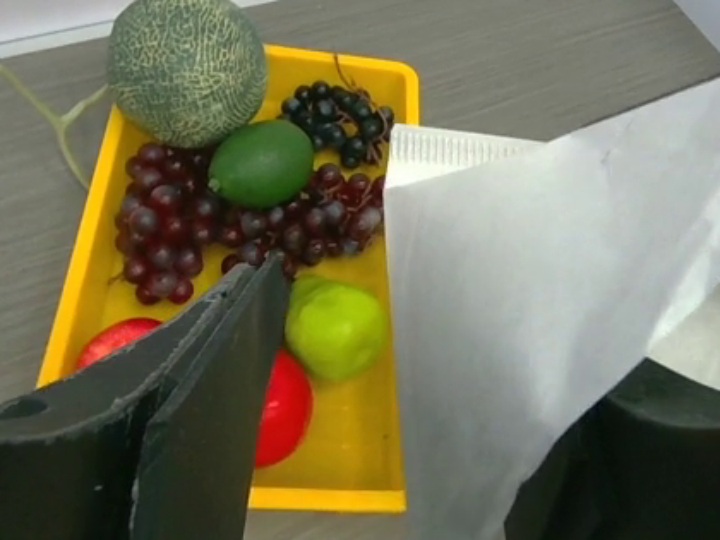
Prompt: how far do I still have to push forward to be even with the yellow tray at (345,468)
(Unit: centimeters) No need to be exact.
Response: 8 cm

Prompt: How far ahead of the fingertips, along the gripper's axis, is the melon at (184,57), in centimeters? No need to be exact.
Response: 29 cm

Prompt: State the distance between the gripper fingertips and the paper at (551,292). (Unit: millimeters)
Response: 66 mm

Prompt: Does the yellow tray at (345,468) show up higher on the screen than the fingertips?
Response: no

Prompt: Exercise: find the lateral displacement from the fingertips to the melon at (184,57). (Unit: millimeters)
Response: 138 mm to the left

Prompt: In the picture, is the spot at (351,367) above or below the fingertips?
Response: below

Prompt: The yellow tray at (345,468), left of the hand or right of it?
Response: left

